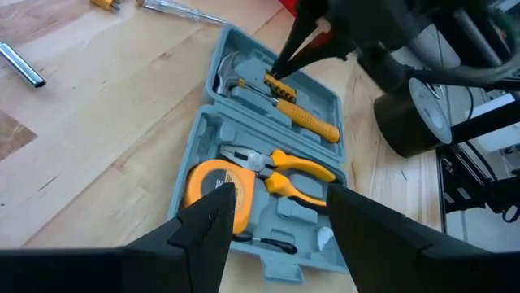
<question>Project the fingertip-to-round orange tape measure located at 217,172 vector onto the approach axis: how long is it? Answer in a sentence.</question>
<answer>In the gripper's forward direction, the gap from the tips to the round orange tape measure located at 217,172 measures 4.1 inches.</answer>
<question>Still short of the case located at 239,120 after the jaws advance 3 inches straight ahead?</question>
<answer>yes</answer>
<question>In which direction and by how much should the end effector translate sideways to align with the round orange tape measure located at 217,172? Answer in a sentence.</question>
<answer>The lateral move that lines the hand up with the round orange tape measure located at 217,172 is 1.9 inches left.</answer>
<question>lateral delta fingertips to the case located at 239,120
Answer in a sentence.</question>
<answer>In the left-right direction, the case located at 239,120 is displaced from the claw by 1.3 inches left.</answer>
